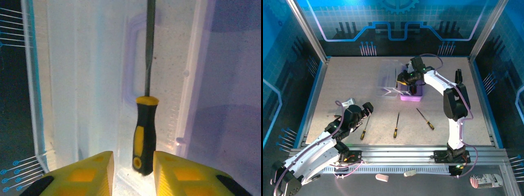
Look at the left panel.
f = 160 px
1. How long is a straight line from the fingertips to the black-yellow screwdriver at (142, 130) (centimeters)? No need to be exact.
3 cm
